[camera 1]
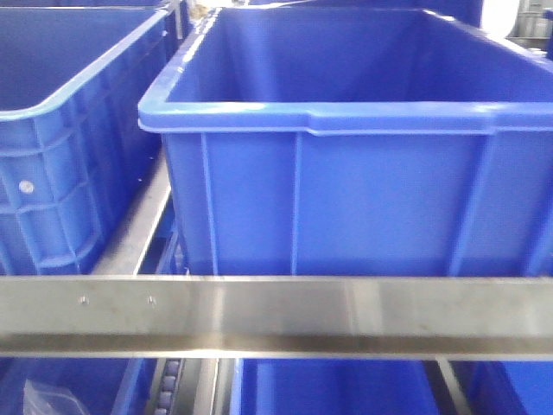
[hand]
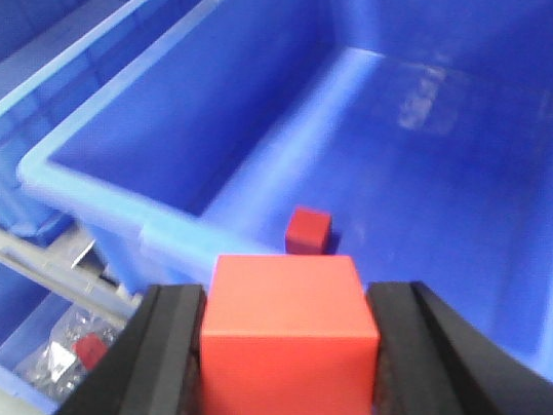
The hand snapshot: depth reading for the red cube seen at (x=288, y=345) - 9.1 cm
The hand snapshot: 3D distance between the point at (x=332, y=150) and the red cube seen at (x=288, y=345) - 46.6 cm
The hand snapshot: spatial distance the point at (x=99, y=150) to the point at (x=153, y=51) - 9.7 cm
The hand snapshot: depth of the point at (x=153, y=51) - 42.4 cm
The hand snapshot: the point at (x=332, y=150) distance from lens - 54.5 cm
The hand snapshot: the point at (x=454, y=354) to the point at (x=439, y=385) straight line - 0.7 cm
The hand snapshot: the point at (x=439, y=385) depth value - 7.6 cm
